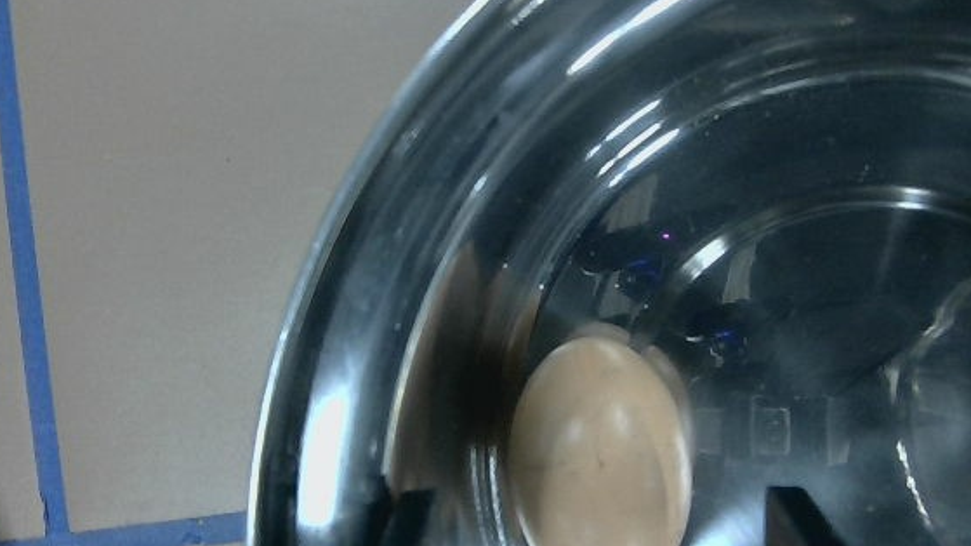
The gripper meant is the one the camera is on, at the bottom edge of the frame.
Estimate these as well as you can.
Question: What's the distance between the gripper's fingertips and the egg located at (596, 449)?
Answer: About 2.5 centimetres from the egg located at (596, 449).

